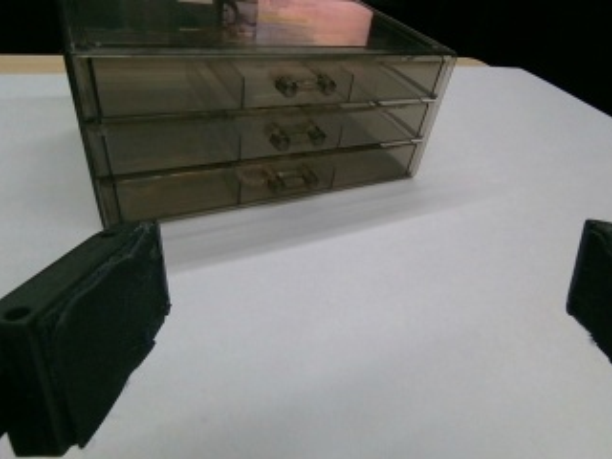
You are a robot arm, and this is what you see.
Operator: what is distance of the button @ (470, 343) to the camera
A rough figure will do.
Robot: no button visible
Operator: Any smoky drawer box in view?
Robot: yes
